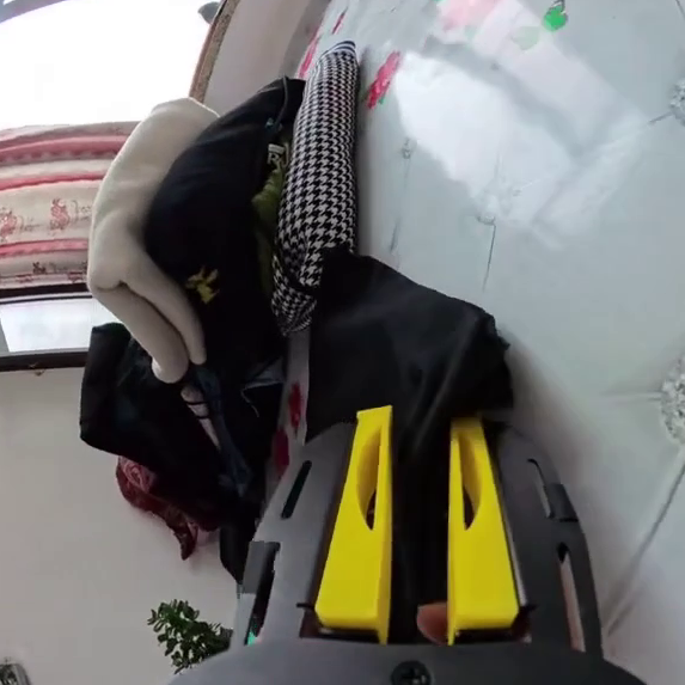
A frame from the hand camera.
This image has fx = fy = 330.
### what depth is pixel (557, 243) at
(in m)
0.133 metres

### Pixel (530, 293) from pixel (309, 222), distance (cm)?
23.3 centimetres

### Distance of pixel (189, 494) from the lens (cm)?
75.3 centimetres

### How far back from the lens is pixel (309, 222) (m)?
0.323 metres

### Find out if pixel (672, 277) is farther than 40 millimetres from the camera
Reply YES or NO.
YES

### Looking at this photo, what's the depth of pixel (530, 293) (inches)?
5.7 inches

